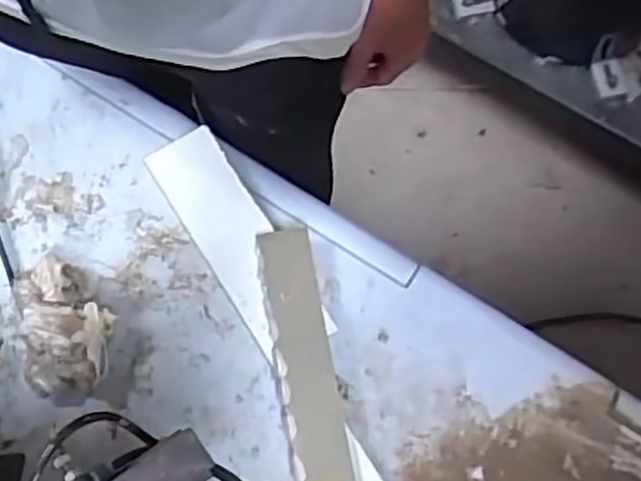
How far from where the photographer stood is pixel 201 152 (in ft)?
2.53

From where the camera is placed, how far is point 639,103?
128.0cm

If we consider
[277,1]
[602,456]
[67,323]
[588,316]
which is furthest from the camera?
[588,316]

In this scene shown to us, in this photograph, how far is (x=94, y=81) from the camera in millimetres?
794

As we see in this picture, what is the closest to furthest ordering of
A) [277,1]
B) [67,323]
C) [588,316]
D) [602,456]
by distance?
1. [277,1]
2. [67,323]
3. [602,456]
4. [588,316]

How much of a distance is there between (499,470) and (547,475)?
44 mm

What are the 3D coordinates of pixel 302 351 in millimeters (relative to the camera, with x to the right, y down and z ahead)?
(-17, 103, 700)

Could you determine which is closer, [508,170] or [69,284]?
[69,284]

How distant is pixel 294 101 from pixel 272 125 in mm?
30

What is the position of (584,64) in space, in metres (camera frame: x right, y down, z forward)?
(0.405, -0.269, 1.296)

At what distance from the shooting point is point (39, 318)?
0.65 m

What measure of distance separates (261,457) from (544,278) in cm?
89.5

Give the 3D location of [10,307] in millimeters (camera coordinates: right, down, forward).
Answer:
(-305, 64, 711)

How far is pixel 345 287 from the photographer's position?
0.76m

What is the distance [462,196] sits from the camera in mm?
1455

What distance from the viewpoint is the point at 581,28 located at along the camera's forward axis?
129.8 cm

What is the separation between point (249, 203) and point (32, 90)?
0.26 m

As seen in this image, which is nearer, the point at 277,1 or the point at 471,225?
the point at 277,1

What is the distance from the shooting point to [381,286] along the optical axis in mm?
762

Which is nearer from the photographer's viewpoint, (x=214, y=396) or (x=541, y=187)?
(x=214, y=396)

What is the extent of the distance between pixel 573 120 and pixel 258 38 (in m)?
1.01

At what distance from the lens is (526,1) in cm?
133.5

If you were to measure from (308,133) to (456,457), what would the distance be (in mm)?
343
